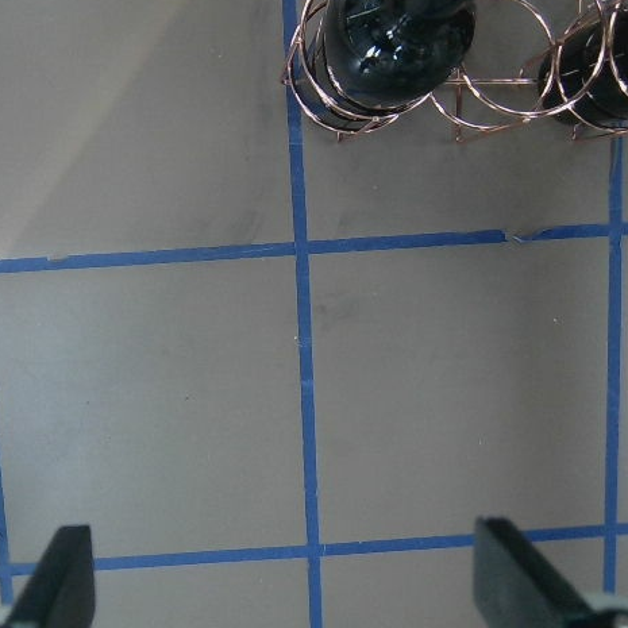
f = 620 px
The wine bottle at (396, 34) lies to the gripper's right.
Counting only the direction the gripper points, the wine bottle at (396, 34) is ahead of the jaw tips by 135 millimeters.
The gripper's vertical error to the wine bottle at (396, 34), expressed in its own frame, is 168 millimeters up.
